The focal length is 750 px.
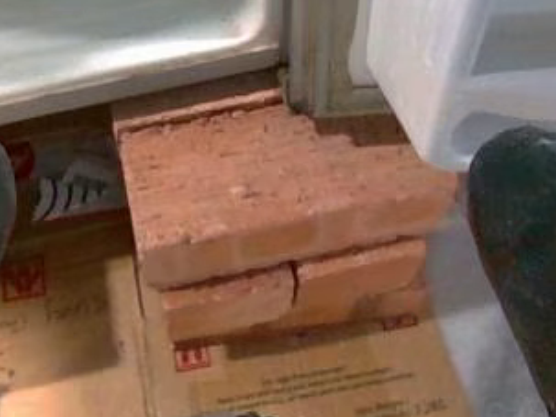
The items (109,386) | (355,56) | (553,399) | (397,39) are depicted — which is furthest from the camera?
(109,386)

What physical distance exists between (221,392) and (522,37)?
39.1cm

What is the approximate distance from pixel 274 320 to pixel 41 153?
0.286 m

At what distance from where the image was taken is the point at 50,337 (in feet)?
2.011

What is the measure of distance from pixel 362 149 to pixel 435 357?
22.1cm

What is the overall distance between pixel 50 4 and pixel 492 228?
1.452 feet

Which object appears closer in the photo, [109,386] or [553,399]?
[553,399]

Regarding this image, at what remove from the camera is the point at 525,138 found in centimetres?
10.0

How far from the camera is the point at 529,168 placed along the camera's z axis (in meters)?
0.094

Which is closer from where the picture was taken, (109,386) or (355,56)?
(355,56)

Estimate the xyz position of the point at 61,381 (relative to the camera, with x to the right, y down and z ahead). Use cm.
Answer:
(-17.4, 13.8, 59.6)

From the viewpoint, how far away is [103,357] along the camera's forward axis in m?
0.607

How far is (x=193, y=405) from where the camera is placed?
23.24 inches

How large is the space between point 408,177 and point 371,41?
0.394 feet

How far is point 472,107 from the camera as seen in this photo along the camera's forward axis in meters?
0.331

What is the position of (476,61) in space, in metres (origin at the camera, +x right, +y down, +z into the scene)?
(0.081, -0.060, 0.309)

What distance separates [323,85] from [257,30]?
0.207 ft

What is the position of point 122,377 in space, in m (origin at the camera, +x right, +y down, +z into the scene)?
(-0.125, 0.135, 0.600)

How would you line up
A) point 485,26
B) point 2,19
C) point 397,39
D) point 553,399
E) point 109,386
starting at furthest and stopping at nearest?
point 109,386 → point 2,19 → point 397,39 → point 485,26 → point 553,399

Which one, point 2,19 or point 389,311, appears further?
point 389,311

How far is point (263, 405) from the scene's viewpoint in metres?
0.593

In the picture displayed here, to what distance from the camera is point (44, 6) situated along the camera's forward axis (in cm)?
47.5

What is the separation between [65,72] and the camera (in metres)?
0.448
